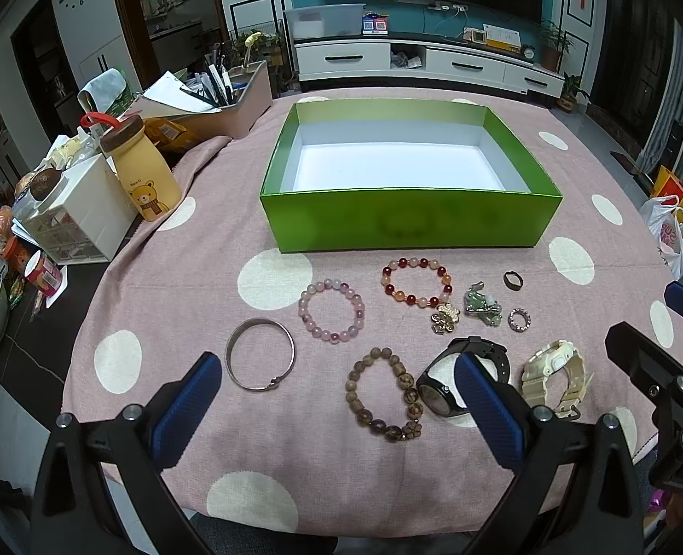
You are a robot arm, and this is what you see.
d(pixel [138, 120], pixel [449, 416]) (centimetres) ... 43.6
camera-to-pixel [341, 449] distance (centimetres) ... 17.3
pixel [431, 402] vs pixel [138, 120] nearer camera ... pixel [431, 402]
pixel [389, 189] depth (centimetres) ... 20.6
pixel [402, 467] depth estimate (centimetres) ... 16.2
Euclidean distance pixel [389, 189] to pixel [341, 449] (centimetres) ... 19.4
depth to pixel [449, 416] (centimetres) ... 17.4
